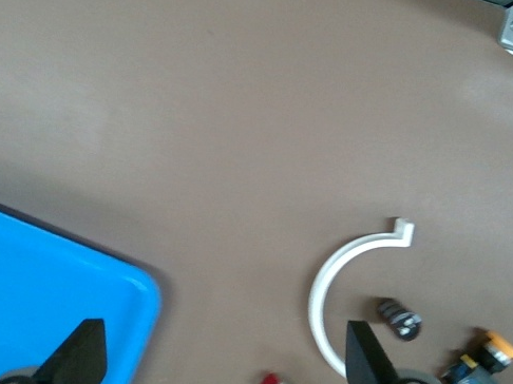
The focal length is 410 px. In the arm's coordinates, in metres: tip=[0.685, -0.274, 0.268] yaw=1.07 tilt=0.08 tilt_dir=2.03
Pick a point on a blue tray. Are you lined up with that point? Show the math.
Blue tray: pixel (2, 288)
Where the gripper would land: (230, 241)
Gap right in the picture ≈ -0.241 m
Gap up in the picture ≈ -0.044 m
Picture right, in the arm's axes = (cos(yaw), sin(yaw)) = (cos(1.07), sin(1.07)) = (0.480, 0.877)
Picture up, in the arm's axes = (-sin(yaw), cos(yaw)) = (-0.877, 0.480)
Move = gap right · picture right + gap up · picture up = -0.241 · (0.480, 0.877) + (-0.044) · (-0.877, 0.480) = (-0.077, -0.232) m
Goal = tip + move = (0.685, -0.274) + (-0.077, -0.232) = (0.608, -0.506) m
Length of the move = √((-0.077)² + (-0.232)²) = 0.244 m
Lined up (within 0.02 m)? 0.244 ≥ 0.02, so no
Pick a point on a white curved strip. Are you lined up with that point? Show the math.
White curved strip: pixel (403, 228)
Where the gripper would land: (230, 241)
Gap right in the picture ≈ 0.179 m
Gap up in the picture ≈ 0.013 m
Picture right, in the arm's axes = (cos(yaw), sin(yaw)) = (cos(1.07), sin(1.07)) = (0.480, 0.877)
Picture up, in the arm's axes = (-sin(yaw), cos(yaw)) = (-0.877, 0.480)
Move = gap right · picture right + gap up · picture up = 0.179 · (0.480, 0.877) + 0.013 · (-0.877, 0.480) = (0.075, 0.163) m
Goal = tip + move = (0.685, -0.274) + (0.075, 0.163) = (0.760, -0.111) m
Length of the move = √(0.075² + 0.163²) = 0.179 m
Lined up (within 0.02 m)? 0.179 ≥ 0.02, so no
